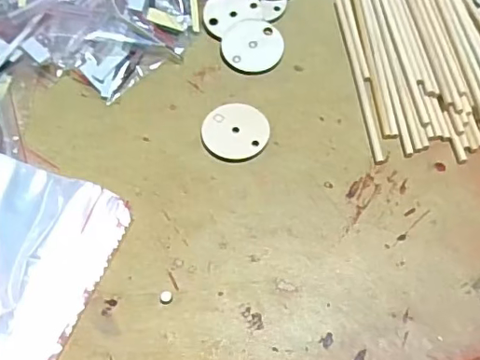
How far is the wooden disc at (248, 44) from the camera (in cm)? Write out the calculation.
Edge pixels: (220, 47), (284, 47)
Physical span ~ 4.6 cm
Span in the image = 284 - 220 = 64 px
Focal length ~ 520 px
Distance = focal length * physical span / span in the image = 520 * 4.6 / 64 = 37.4 cm
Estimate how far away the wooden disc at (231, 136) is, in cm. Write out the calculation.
Edge pixels: (200, 132), (270, 132)
Physical span ~ 4.6 cm
Span in the image = 270 - 200 = 70 px
Distance = focal length * physical span / span in the image = 520 * 4.6 / 70 = 34.2 cm
